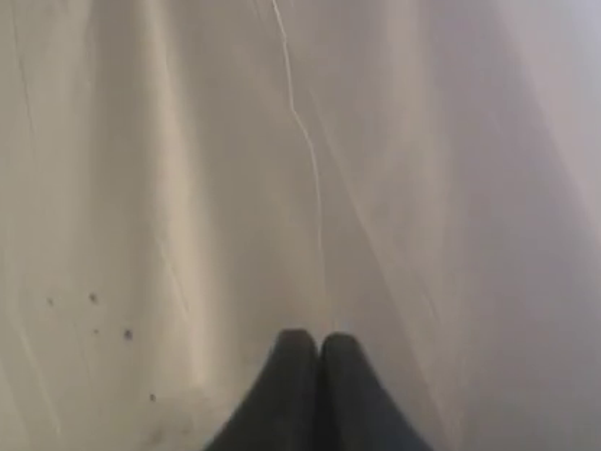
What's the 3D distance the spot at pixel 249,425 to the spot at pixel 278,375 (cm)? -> Roughly 1.4 cm
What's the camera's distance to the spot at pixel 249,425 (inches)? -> Roughly 3.4 in
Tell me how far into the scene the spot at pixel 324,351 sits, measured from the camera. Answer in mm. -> Roughly 108 mm
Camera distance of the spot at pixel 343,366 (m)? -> Roughly 0.102 m
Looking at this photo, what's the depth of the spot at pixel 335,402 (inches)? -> Roughly 3.7 in
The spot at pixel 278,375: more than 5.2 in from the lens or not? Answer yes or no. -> No
